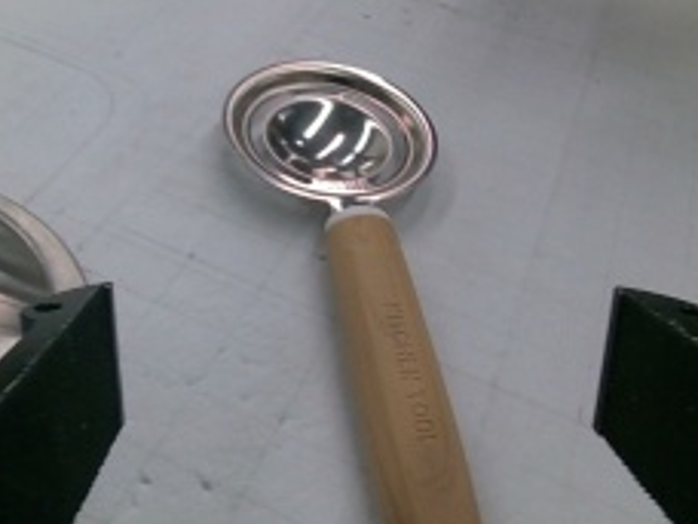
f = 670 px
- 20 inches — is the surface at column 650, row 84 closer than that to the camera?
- yep
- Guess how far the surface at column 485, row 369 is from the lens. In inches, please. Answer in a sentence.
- The image puts the surface at column 485, row 369 at a depth of 7.4 inches.
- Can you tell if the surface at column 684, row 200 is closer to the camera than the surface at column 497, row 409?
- nope
